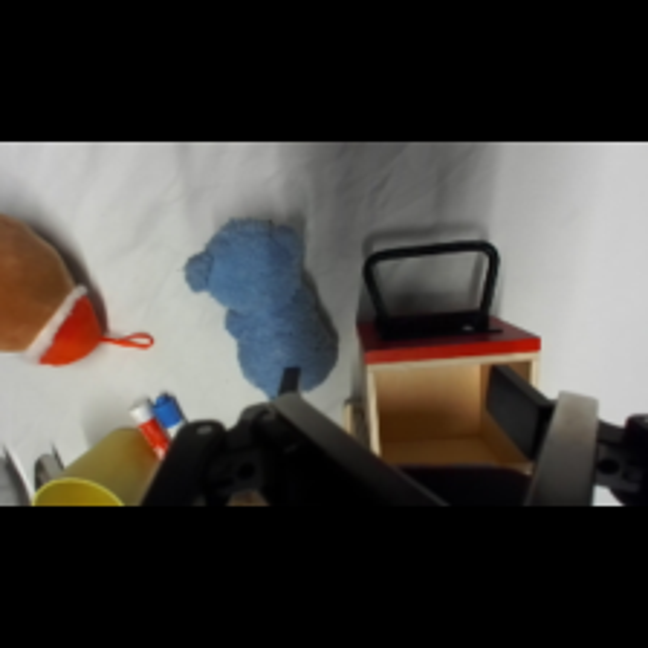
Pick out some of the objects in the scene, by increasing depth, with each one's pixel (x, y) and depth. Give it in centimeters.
- blue plush toy: [253, 267]; 23.3 cm
- brown plush toy: [44, 316]; 26.0 cm
- yellow cup: [120, 470]; 30.1 cm
- wooden box: [426, 403]; 32.9 cm
- blue marker: [166, 409]; 32.9 cm
- red marker: [146, 420]; 33.1 cm

